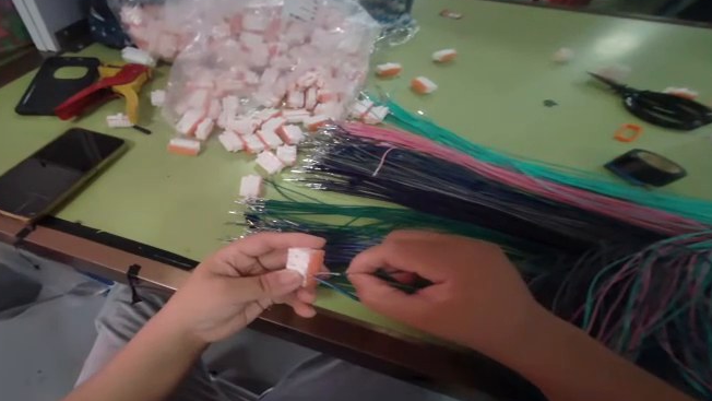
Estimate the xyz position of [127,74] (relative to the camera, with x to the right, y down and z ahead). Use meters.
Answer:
(-0.284, -0.219, 0.419)

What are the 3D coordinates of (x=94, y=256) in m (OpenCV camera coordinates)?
(-0.211, 0.056, 0.235)

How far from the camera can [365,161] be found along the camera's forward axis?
0.411m

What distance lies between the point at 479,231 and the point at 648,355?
0.501ft

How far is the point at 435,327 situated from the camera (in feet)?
0.626

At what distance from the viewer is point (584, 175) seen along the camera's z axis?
494mm

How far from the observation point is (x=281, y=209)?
1.114ft

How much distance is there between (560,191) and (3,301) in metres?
0.722

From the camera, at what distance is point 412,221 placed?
37.1 cm

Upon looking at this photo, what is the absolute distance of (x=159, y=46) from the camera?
0.445m

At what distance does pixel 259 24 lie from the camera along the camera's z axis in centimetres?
50.1

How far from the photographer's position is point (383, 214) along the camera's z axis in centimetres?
37.2

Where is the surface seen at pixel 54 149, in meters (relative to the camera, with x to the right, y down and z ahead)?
(-0.756, -0.202, 0.747)

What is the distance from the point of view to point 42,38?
17.34 inches
